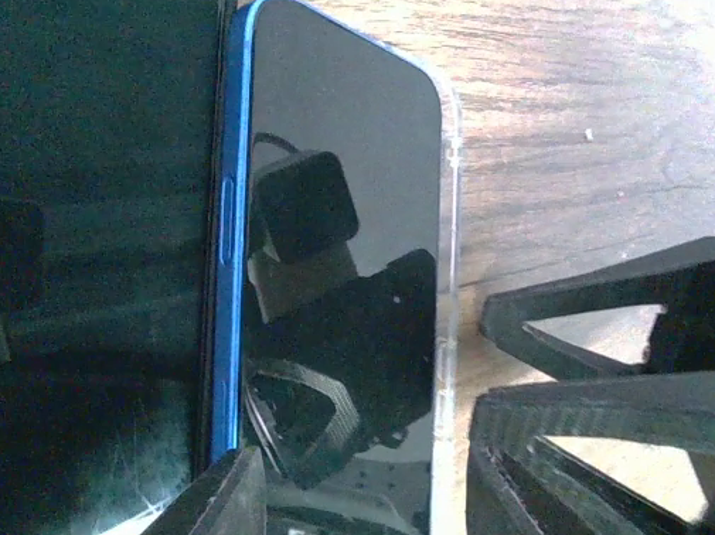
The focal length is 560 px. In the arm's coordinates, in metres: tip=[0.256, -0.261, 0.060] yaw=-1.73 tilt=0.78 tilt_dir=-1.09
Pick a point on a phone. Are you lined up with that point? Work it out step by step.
Phone: pixel (333, 145)
Where the gripper would land if it went straight down: (272, 438)
Offset right in the image ≈ 0.018 m
Offset up in the image ≈ 0.067 m
Image right, in the arm's axes = (cos(yaw), sin(yaw)) = (cos(-1.73), sin(-1.73)) = (-0.159, -0.987)
Image up, in the arm's axes = (-sin(yaw), cos(yaw)) = (0.987, -0.159)
Move = offset right · image right + offset up · image up = 0.018 · (-0.159, -0.987) + 0.067 · (0.987, -0.159) = (0.063, -0.028) m
Goal = tip + move = (0.256, -0.261) + (0.063, -0.028) = (0.319, -0.289) m
Distance to move = √(0.063² + (-0.028)²) = 0.069 m
Lined up (within 0.02 m)? 0.069 ≥ 0.02, so no
